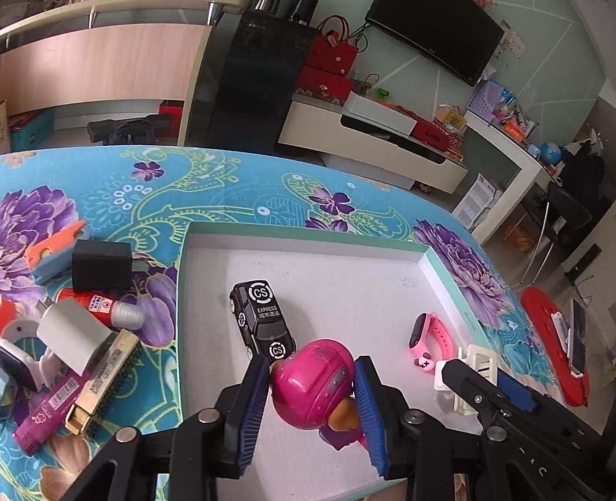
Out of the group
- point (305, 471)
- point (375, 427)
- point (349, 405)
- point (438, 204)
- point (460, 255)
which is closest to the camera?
point (375, 427)

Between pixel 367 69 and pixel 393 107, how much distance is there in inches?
11.48

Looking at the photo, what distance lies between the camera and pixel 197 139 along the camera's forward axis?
50.63 inches

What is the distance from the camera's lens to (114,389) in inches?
5.23

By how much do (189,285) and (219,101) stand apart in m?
1.12

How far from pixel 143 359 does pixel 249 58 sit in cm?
118.9

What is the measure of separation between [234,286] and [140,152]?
257 mm

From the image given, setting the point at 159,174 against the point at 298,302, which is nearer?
the point at 298,302

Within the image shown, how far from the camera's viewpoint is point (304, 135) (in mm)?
1316

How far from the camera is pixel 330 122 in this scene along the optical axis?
1286mm

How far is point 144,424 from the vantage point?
0.426 feet

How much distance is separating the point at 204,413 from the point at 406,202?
0.47 metres

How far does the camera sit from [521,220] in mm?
2005

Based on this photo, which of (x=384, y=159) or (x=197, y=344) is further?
(x=384, y=159)

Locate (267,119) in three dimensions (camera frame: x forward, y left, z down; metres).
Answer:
(1.185, 0.183, -0.605)

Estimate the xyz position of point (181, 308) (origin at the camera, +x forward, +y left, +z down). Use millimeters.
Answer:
(185, 91, 39)

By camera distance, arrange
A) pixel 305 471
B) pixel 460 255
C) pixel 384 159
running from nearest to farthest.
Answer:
pixel 305 471
pixel 460 255
pixel 384 159

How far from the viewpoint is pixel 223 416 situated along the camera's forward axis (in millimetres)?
74

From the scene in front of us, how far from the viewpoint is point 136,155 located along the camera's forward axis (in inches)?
12.49

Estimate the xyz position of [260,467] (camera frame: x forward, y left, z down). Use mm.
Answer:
(135, 30, 133)

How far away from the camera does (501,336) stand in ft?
1.04

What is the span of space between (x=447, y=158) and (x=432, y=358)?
69.47 inches

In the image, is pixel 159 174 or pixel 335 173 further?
pixel 335 173
